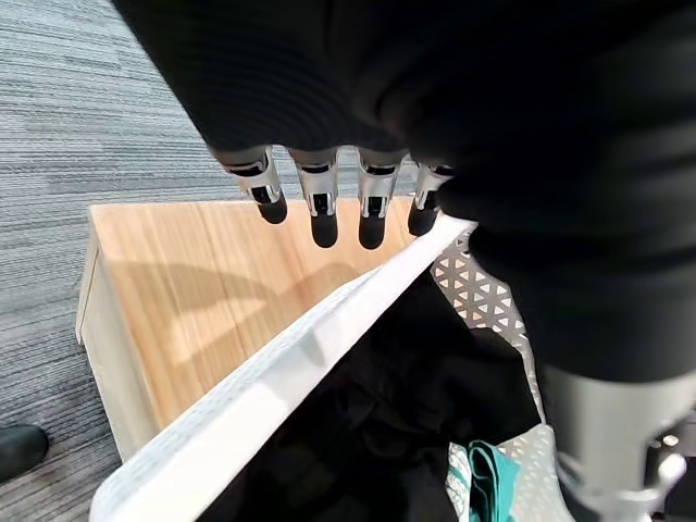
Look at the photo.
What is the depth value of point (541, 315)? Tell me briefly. 2.8 inches or so.
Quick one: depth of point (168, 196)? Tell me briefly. About 22.3 inches from the camera.
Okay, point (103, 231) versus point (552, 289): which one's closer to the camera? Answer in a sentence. The closer one is point (552, 289).
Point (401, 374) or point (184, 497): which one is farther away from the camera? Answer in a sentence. It would be point (401, 374).
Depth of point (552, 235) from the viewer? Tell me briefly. Close to 2.3 inches.
